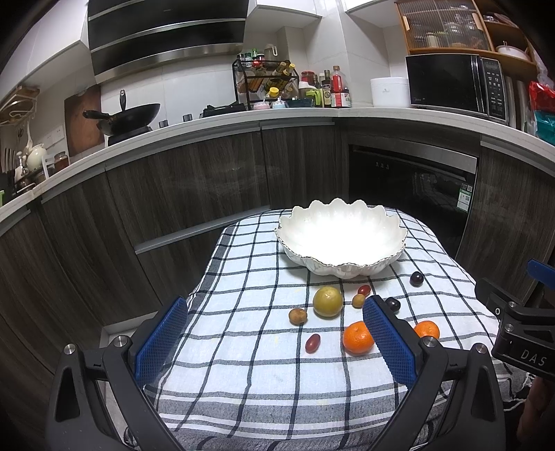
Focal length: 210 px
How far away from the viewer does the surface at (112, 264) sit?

67.4 centimeters

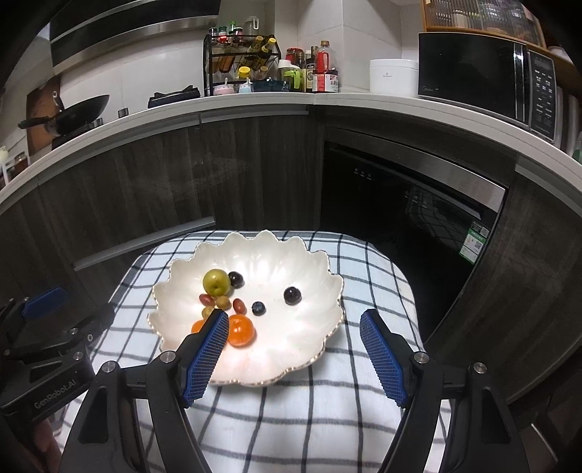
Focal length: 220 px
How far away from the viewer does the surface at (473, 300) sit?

37.6 centimeters

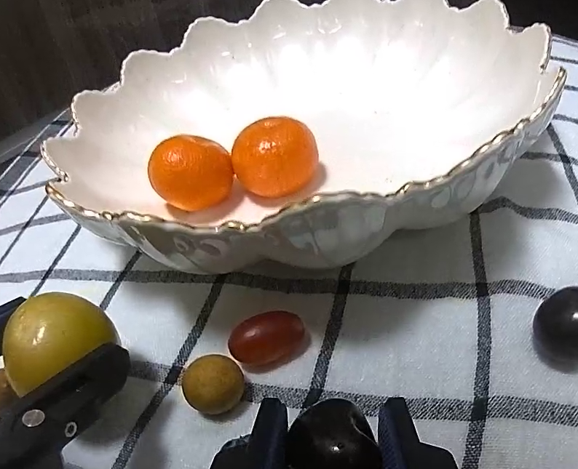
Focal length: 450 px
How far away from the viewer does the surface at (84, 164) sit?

23.8 centimeters

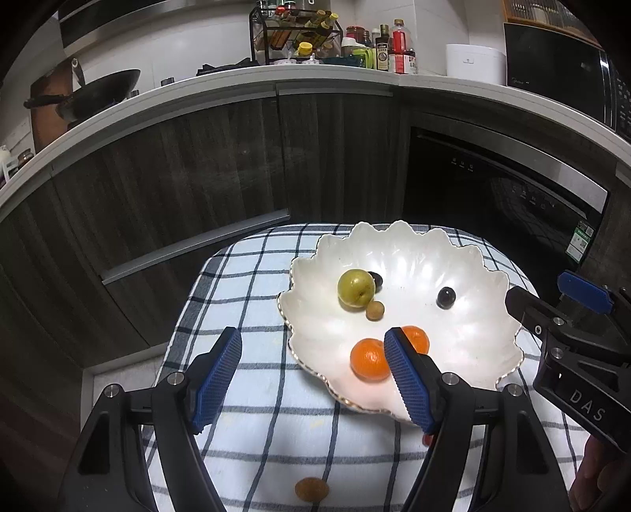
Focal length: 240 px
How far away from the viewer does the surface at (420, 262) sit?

33.9 centimeters

